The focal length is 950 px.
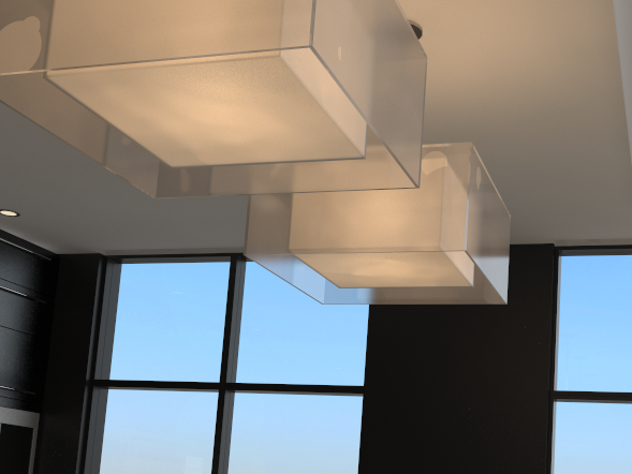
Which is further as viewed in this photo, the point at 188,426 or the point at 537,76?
the point at 188,426

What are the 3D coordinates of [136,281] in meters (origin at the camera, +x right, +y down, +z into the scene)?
(-0.98, 0.25, 5.27)

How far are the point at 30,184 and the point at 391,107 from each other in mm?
2965

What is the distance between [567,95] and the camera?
9.56ft

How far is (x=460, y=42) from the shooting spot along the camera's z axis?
2663mm

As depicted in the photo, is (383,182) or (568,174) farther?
(568,174)

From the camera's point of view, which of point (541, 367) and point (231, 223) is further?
point (231, 223)

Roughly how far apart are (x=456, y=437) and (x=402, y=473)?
0.31m

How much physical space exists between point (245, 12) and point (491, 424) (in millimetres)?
3296

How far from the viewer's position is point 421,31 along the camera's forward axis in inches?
103

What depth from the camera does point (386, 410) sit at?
4.45 meters

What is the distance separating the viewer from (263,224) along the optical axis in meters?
2.30

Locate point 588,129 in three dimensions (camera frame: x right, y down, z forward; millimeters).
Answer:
(896, -353, 3132)

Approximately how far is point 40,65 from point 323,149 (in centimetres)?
49

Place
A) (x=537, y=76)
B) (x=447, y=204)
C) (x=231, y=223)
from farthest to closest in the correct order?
(x=231, y=223) → (x=537, y=76) → (x=447, y=204)

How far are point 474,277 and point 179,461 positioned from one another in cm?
273

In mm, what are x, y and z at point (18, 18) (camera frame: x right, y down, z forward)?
(-422, -306, 1438)

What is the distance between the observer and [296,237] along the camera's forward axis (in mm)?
2262

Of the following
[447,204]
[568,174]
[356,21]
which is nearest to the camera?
[356,21]

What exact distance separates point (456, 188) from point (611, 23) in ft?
2.33

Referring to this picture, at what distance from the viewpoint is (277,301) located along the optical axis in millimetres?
4937

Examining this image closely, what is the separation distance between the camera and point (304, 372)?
4.77 metres

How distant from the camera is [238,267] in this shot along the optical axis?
16.5 feet
